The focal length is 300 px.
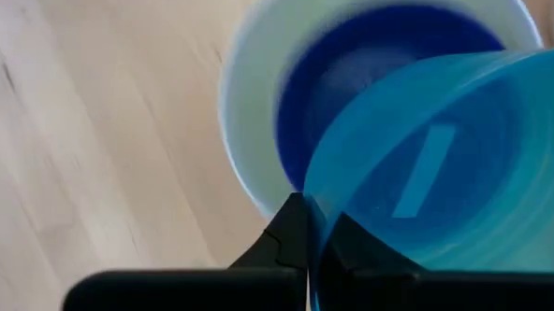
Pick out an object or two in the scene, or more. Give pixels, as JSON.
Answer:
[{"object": "dark blue bowl", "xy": [356, 64]}]

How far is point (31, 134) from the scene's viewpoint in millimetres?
237

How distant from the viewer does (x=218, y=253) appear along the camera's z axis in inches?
9.22

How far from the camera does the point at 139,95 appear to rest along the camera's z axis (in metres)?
0.221

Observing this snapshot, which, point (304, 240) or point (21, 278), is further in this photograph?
point (21, 278)

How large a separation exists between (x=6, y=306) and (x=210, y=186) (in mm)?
223

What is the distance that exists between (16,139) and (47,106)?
0.039 m

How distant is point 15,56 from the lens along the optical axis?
227 millimetres

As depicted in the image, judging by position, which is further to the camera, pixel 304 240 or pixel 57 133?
pixel 57 133

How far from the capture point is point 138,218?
0.237 m

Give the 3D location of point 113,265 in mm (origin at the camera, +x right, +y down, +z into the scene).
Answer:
(-134, 91, 248)

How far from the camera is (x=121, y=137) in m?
0.228

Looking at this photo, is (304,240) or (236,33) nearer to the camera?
(304,240)

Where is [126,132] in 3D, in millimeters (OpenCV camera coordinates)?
(-112, -17, 227)

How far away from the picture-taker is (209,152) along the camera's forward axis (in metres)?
0.222

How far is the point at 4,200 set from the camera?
25.0 centimetres

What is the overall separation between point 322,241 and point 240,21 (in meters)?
0.172

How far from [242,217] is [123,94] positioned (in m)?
0.125
